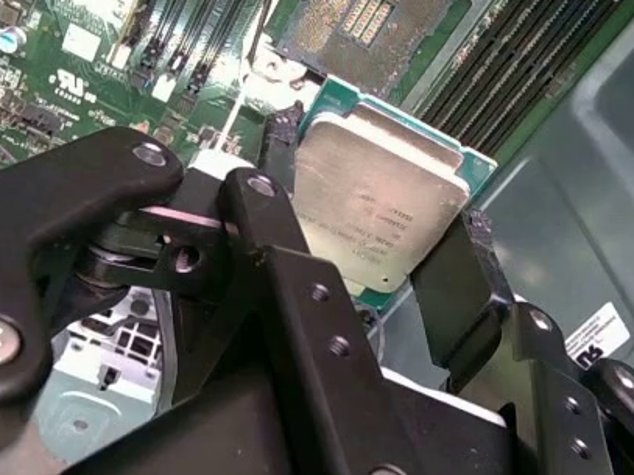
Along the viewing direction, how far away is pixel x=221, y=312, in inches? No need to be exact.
4 inches
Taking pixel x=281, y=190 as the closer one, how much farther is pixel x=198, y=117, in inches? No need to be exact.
6 inches
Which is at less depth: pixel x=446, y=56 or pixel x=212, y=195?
pixel x=212, y=195
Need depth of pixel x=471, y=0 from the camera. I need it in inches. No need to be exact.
9 inches
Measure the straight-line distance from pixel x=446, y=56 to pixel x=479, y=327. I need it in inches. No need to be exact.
6 inches
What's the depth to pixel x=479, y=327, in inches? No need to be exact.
5 inches
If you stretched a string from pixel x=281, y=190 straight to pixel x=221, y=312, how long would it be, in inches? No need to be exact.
1 inch
